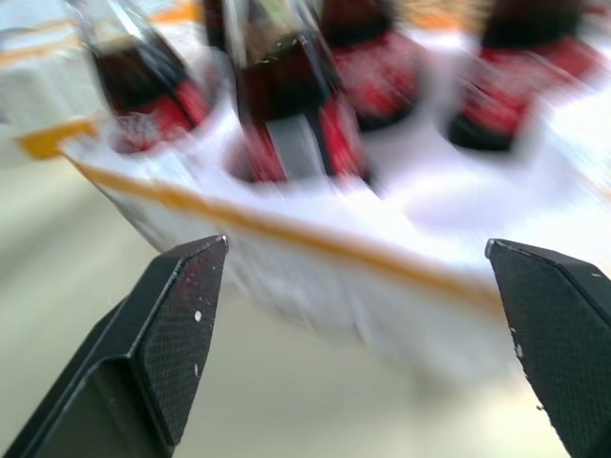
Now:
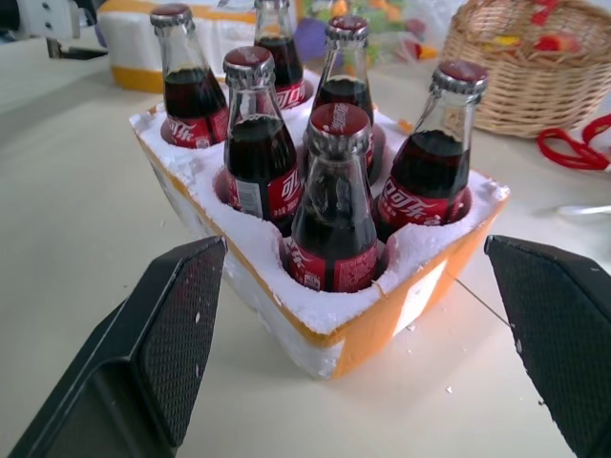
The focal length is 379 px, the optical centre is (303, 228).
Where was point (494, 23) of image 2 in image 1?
out of view
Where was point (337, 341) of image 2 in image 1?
hidden
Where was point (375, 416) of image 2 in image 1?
out of view
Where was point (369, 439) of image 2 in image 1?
out of view
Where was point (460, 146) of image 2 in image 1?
out of view
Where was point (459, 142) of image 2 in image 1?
out of view
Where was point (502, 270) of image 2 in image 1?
on the gripper
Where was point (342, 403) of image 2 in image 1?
hidden
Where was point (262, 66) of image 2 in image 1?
out of view
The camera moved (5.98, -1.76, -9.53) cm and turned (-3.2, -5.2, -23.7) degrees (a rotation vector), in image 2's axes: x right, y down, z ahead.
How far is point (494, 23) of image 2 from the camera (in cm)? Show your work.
In image 1: out of view, so can't triangulate
Depth ≈ 51.1 cm
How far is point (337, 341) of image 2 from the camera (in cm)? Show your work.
In image 1: hidden, so can't triangulate
Depth ≈ 19.5 cm
